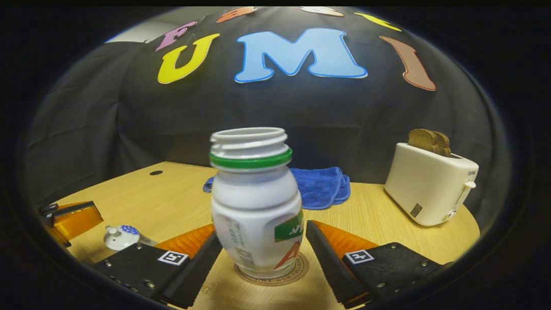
What's the camera depth reading for the spot at (304,277)? In inches, please. Roughly is fine. Spell it out.
=> five inches
Say which is nearer to the lens: the spot at (365,84) or the round coaster near (301,271).
=> the round coaster near (301,271)
Could you estimate how far the spot at (203,255) is from the camera? In inches, please. Roughly is fine. Spell it out.
=> three inches
how far away is the spot at (368,84) from the camera in this shot
In inches, please. Roughly is fine. Spell it out.
=> thirteen inches
Next: the spot at (164,81) or the spot at (326,112), which is closer to the camera?
=> the spot at (326,112)
Estimate, in the real 3D scene, the distance from the spot at (365,84) to the round coaster near (301,271). In inches, please. Roughly is fine. Spell it out.
=> eighteen inches
What's the distance from my viewpoint to the spot at (339,234)? In inches, please. Roughly is fine. Spell it out.
=> four inches
distance from the spot at (164,81) to the spot at (203,255)? In inches, please. Roughly is fine. Spell it out.
=> twenty-eight inches
